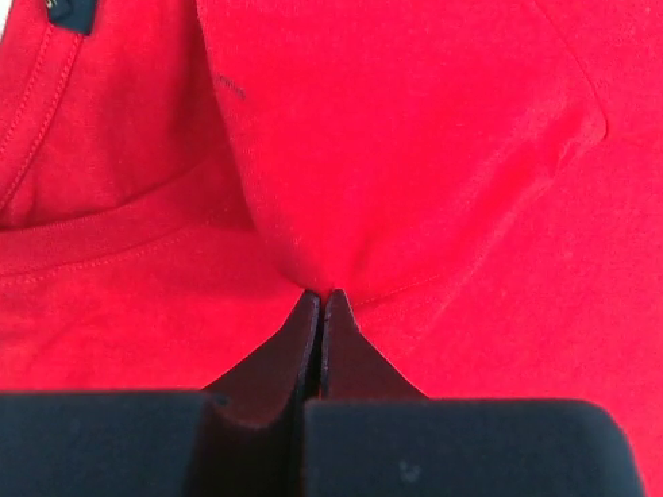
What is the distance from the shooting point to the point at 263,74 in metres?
0.191

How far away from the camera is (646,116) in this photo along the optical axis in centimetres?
24.1

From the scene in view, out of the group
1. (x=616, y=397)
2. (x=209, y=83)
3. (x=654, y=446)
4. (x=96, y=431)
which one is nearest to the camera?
(x=96, y=431)

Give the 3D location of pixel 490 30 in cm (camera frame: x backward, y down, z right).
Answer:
(-21.2, -8.9, 6.5)

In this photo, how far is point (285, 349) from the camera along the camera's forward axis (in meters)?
0.100

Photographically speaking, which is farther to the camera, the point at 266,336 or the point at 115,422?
the point at 266,336

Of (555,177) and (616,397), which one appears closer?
(555,177)

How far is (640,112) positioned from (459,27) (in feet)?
0.332

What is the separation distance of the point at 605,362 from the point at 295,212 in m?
0.206

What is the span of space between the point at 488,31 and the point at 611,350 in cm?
19.0

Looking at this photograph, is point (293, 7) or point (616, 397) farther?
point (616, 397)

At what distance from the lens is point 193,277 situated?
0.672ft

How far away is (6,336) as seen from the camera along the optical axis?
190 millimetres

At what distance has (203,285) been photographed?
0.207 metres

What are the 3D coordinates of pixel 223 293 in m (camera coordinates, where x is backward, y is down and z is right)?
(-0.213, 0.018, -0.043)

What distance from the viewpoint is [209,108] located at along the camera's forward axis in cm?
18.9

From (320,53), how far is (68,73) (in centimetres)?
8.6

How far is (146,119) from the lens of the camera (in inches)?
7.08

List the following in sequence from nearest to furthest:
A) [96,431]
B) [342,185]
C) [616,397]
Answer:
[96,431]
[342,185]
[616,397]

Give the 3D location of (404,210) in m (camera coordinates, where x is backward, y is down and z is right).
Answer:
(-0.212, -0.015, 0.029)

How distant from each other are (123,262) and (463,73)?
15.2 cm

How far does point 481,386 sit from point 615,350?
8.5 cm

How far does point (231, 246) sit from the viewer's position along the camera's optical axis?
209 mm
